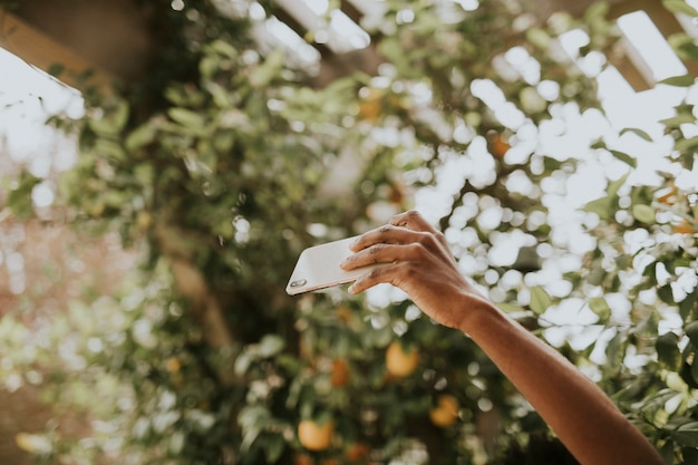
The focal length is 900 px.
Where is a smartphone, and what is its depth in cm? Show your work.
Position in the image: (323, 268)
Opposite edges: (287, 284), (381, 263)
Apparent size = sqrt((381 - 287)**2 + (284 - 263)**2) = 96 px
Actual size ~ 11.5 cm
Depth = focal length * actual size / apparent size = 900 * 11.5 / 96 = 107.8 cm
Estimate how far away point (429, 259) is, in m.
1.015
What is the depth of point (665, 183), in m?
1.269
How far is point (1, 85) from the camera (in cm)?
152.2
